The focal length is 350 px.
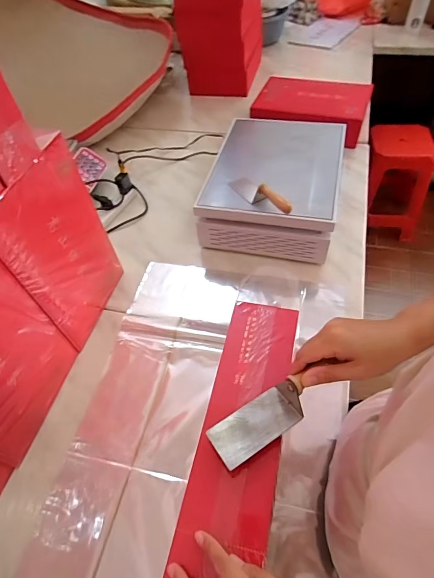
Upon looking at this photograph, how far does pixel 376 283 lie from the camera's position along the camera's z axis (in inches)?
67.53

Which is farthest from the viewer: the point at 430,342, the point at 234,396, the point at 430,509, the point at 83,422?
the point at 83,422

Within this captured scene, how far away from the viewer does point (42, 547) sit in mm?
534

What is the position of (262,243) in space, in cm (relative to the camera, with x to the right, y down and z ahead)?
(10.8, -10.7, 84.6)

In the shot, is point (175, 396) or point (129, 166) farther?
point (129, 166)

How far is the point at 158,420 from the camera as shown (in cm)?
64.5

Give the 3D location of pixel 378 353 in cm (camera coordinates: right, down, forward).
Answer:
(16.3, 6.6, 34.7)

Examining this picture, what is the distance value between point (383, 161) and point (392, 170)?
11.4 centimetres

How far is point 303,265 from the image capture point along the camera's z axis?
86.0cm

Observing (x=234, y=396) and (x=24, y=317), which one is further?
(x=24, y=317)

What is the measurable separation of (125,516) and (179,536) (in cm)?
34.8

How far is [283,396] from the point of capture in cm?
39.5

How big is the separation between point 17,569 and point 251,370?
0.486 meters

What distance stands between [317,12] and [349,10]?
6.32 inches

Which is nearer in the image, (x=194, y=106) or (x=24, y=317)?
(x=24, y=317)

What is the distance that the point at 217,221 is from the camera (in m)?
0.823

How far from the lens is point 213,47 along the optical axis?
130.3 cm

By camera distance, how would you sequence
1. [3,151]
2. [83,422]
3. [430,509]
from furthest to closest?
[83,422] > [3,151] > [430,509]

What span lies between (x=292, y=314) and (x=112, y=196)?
2.417 ft

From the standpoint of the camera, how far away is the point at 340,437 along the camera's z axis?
467 millimetres

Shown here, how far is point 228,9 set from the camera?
1.241 m

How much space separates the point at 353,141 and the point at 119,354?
979 mm

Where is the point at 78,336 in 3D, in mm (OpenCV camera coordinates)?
(-293, 102, 734)
